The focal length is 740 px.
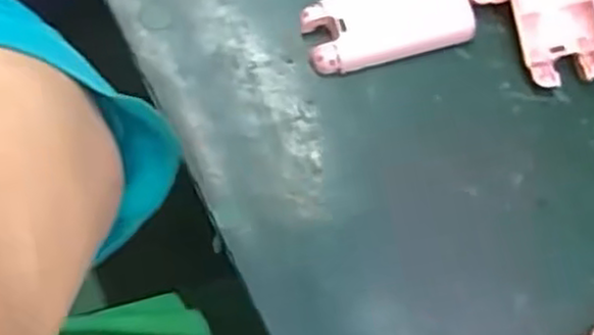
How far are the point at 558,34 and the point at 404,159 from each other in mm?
114

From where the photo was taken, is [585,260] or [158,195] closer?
[158,195]

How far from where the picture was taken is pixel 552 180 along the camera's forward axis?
1.340 ft

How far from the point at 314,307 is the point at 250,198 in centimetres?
6.7

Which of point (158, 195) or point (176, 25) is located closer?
point (158, 195)

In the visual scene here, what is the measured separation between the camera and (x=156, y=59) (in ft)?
1.38

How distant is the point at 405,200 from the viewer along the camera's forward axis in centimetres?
40.1

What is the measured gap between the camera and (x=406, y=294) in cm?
38.7

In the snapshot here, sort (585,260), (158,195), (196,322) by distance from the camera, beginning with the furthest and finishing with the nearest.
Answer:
(196,322) > (585,260) > (158,195)

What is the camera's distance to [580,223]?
402 millimetres

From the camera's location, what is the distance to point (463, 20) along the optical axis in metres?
0.42

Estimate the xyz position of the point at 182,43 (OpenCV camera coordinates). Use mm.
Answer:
(-66, -72, 426)

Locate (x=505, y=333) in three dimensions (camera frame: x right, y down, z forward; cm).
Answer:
(10.5, 8.4, 37.9)

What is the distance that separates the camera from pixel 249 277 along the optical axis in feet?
1.28

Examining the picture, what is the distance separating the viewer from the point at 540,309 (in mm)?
384

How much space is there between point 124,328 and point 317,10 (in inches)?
9.73

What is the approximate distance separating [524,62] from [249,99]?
0.16 m

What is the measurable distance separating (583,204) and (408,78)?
4.60 inches

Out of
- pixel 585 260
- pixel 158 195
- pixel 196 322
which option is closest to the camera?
pixel 158 195

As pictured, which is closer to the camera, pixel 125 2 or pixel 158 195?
pixel 158 195

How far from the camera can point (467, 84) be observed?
42.4 cm

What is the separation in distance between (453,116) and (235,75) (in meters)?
0.12

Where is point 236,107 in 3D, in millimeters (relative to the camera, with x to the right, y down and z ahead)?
(-34, -33, 414)
